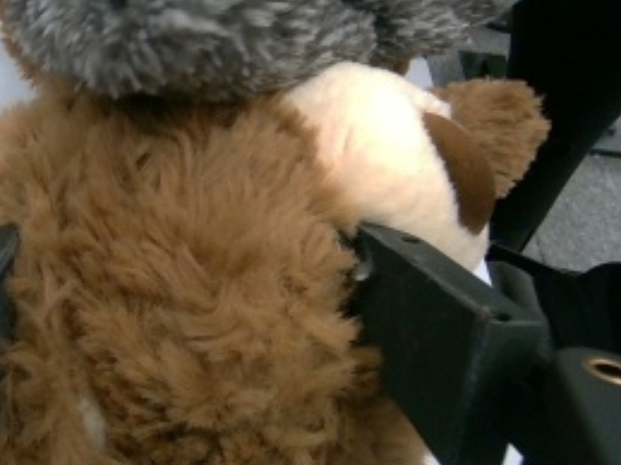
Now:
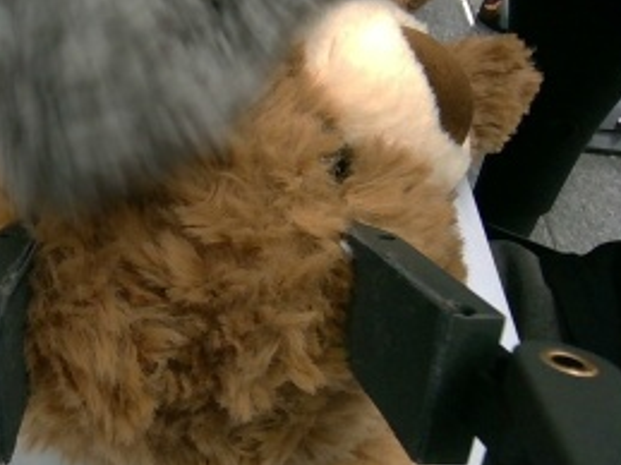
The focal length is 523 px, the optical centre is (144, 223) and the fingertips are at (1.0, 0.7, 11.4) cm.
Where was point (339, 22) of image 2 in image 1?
[355, 108]
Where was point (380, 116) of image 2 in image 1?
[394, 215]
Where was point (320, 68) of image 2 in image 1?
[334, 160]
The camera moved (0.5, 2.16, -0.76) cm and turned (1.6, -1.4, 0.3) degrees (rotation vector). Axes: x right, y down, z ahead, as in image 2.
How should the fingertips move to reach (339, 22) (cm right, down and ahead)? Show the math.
Match in image 1: (355, 108)
Lens distortion: small
With the camera's turn undone = (355, 108) rotated by (-1.6, 1.4, -0.3) degrees = (368, 121)
Parallax in y = 121 - 22 = 99 px
Pixels from centre = 121 - 223 = -102 px
Depth = (focal length * move down - pixels from centre * move ahead) / parallax = (523 * 2.16 - (-102) * (-0.76)) / 99 = (1129.68 - 77.52) / 99 = 1052.16 / 99 = 10.6 cm
Right of the camera = (x - centre x) * depth / focal length = (339 - 144) * 10.6 / 523 = 4.0 cm
Down from the camera = (y - centre y) * depth / focal length = (22 - 223) * 10.6 / 523 = -4.1 cm
Offset = (right, down, depth) - fingertips = (4.0, -4.1, 10.6) - (1.0, 0.7, 11.4) = (3.0, -4.8, -0.8) cm
Is that point where the fingertips would close? no
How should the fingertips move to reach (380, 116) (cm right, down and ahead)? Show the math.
Match in image 1: (394, 215)
Lens distortion: small
With the camera's turn undone = (394, 215) rotated by (-1.6, 1.4, -0.3) degrees = (410, 228)
Parallax in y = 228 - 116 = 112 px
Pixels from centre = 228 - 223 = 5 px
Depth = (focal length * move down - pixels from centre * move ahead) / parallax = (523 * 2.16 - 5 * (-0.76)) / 112 = (1129.68 - (-3.8)) / 112 = 1133.48 / 112 = 10.1 cm
Right of the camera = (x - centre x) * depth / focal length = (380 - 144) * 10.1 / 523 = 4.6 cm
Down from the camera = (y - centre y) * depth / focal length = (116 - 223) * 10.1 / 523 = -2.1 cm
Offset = (right, down, depth) - fingertips = (4.6, -2.1, 10.1) - (1.0, 0.7, 11.4) = (3.6, -2.8, -1.3) cm
Is that point where the fingertips would close? no
